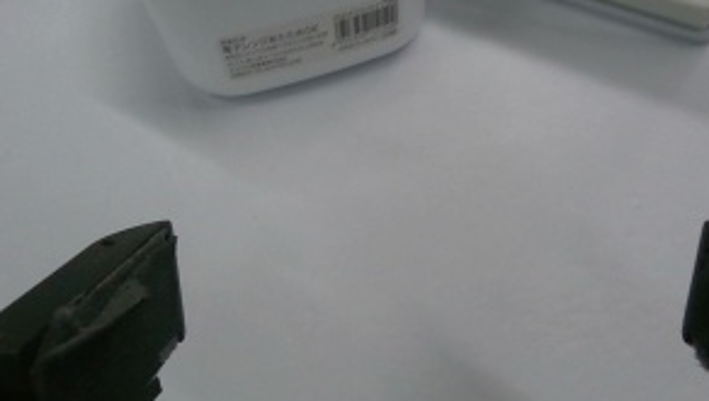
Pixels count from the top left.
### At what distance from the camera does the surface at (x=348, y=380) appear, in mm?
149 mm

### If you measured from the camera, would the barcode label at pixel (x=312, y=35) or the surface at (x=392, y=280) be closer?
The surface at (x=392, y=280)

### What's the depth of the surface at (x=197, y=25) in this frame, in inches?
7.4 in

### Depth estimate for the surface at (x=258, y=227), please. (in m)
0.182 m

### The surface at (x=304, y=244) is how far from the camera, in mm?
177 mm

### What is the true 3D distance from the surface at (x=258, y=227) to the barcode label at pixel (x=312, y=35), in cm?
7.6 cm

